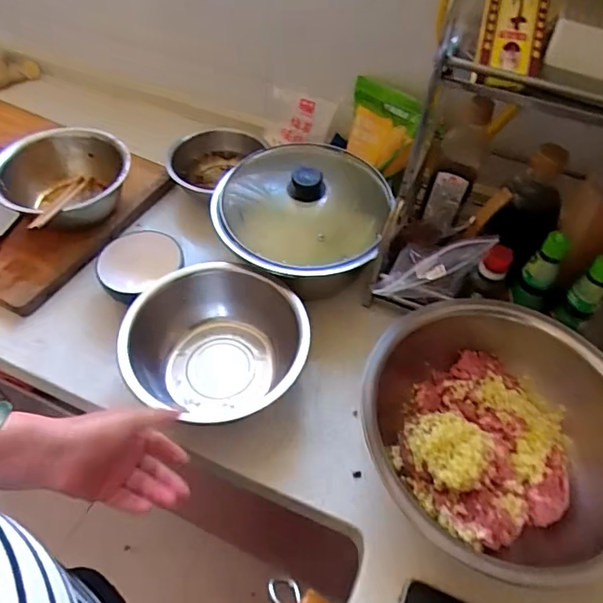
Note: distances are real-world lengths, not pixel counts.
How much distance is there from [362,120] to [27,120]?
1.905 ft

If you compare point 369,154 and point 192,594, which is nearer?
point 369,154

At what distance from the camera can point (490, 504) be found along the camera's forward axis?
53.7 cm

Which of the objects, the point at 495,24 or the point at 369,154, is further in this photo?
the point at 369,154

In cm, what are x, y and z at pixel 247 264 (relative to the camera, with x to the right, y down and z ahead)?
(-7.1, -5.0, 65.8)

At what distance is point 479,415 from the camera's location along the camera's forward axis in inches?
23.30

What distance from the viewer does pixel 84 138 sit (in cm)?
77.8

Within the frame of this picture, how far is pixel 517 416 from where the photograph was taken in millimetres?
576

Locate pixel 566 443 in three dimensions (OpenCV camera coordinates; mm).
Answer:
(312, 166, 597)

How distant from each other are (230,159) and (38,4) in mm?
500

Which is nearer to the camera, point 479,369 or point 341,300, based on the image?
point 479,369

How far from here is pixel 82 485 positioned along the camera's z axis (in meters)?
0.430

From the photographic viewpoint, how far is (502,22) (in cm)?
48.2

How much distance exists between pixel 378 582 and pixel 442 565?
68 mm

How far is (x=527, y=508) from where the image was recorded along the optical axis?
546 mm

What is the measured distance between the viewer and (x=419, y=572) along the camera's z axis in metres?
0.529

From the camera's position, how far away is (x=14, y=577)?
23.8 centimetres

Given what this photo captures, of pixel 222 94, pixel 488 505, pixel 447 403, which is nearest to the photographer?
pixel 488 505

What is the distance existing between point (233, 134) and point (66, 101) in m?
0.418

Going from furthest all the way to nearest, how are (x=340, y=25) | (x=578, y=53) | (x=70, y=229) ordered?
1. (x=340, y=25)
2. (x=70, y=229)
3. (x=578, y=53)

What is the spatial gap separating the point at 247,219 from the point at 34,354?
0.344 metres

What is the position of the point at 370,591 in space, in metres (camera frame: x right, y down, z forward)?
(0.071, 0.295, 0.530)

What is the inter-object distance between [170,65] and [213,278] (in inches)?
20.23
